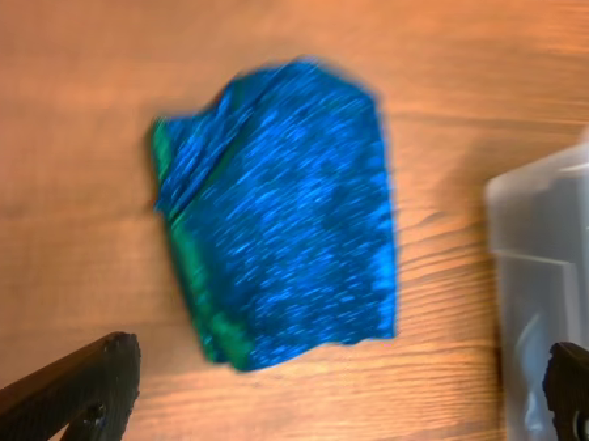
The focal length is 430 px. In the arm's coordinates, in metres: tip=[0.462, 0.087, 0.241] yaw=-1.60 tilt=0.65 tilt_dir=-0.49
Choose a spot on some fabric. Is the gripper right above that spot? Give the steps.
Fabric: pixel (274, 204)
Spot straight below the gripper: (246, 290)
Gap right in the image: about 0.016 m
Gap up in the image: about 0.055 m
Image right, in the arm's axes = (cos(yaw), sin(yaw)) = (cos(-1.60), sin(-1.60)) = (-0.029, -1.000)
Image up, in the arm's axes = (-sin(yaw), cos(yaw)) = (1.000, -0.029)
Move = gap right * image right + gap up * image up = 0.016 * (-0.029, -1.000) + 0.055 * (1.000, -0.029) = (0.055, -0.018) m
New position = tip + move = (0.462, 0.087) + (0.055, -0.018) = (0.517, 0.069) m
Distance to move = sqrt(0.055^2 + (-0.018)^2) = 0.058 m
Lined up (within 0.02 m)? 0.058 >= 0.02, so no
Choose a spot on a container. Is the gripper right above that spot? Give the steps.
Container: pixel (555, 250)
Spot straight below the gripper: (246, 290)
Gap right in the image: about 0.224 m
Gap up in the image: about 0.027 m
Image right, in the arm's axes = (cos(yaw), sin(yaw)) = (cos(-1.60), sin(-1.60)) = (-0.029, -1.000)
Image up, in the arm's axes = (-sin(yaw), cos(yaw)) = (1.000, -0.029)
Move = gap right * image right + gap up * image up = 0.224 * (-0.029, -1.000) + 0.027 * (1.000, -0.029) = (0.021, -0.225) m
New position = tip + move = (0.462, 0.087) + (0.021, -0.225) = (0.483, -0.138) m
Distance to move = sqrt(0.021^2 + (-0.225)^2) = 0.226 m
Lined up (within 0.02 m)? 0.226 >= 0.02, so no
